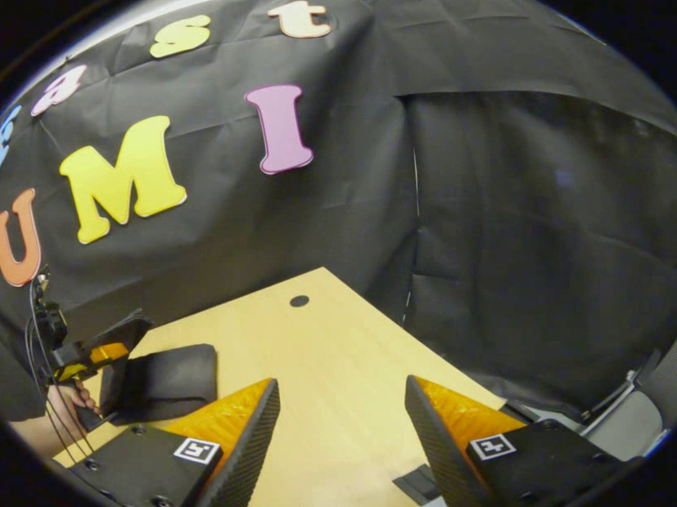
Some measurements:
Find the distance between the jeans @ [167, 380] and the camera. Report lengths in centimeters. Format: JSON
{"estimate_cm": 39.5}
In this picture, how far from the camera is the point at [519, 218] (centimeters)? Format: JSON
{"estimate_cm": 63.2}
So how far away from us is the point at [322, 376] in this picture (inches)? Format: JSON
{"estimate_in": 16.3}
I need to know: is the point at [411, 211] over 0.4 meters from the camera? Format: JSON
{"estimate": true}
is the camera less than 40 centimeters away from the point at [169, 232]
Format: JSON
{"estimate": false}
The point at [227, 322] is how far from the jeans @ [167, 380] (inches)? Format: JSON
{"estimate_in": 9.9}
